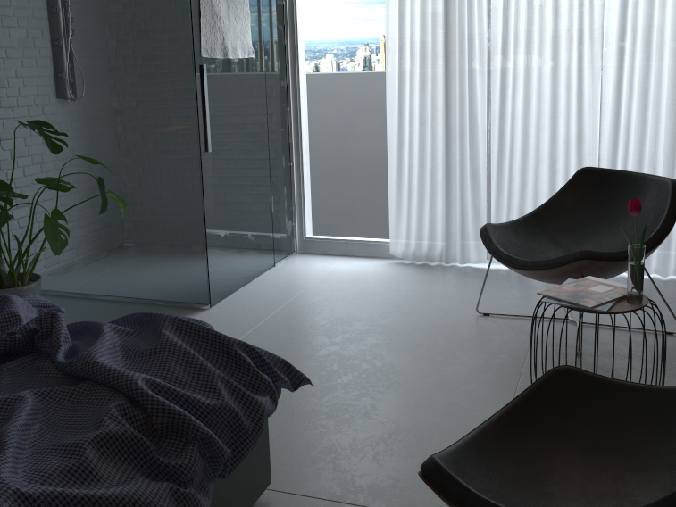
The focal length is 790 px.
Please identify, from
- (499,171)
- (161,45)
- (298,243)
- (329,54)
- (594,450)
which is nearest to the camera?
(594,450)

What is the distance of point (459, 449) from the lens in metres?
1.89

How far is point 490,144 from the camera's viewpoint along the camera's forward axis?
460 cm

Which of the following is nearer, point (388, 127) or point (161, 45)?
point (161, 45)

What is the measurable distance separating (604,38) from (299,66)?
5.98 ft

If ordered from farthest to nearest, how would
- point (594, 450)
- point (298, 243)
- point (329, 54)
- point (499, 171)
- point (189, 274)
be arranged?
1. point (298, 243)
2. point (329, 54)
3. point (499, 171)
4. point (189, 274)
5. point (594, 450)

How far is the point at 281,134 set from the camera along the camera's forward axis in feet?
16.2

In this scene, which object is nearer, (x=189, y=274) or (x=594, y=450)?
(x=594, y=450)

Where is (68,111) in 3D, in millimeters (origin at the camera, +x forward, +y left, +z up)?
(4176, 1453, 767)

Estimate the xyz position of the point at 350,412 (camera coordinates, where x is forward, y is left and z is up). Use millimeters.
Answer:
(2950, -45, -587)

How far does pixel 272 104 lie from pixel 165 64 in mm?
984

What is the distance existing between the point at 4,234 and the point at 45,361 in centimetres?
273

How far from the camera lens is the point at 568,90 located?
437 centimetres

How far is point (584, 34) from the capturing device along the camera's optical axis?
429 cm

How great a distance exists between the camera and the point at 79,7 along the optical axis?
157 inches

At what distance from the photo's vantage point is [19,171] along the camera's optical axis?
173 inches

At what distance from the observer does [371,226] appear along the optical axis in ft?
16.8

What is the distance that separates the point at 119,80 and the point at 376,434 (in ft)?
7.67

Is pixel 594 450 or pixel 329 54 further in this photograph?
pixel 329 54

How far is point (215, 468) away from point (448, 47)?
332cm

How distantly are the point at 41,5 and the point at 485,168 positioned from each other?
2630mm

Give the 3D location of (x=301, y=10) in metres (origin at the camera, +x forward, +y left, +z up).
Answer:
(4.90, 0.23, 1.54)

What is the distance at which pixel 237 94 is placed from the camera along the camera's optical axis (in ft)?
14.2
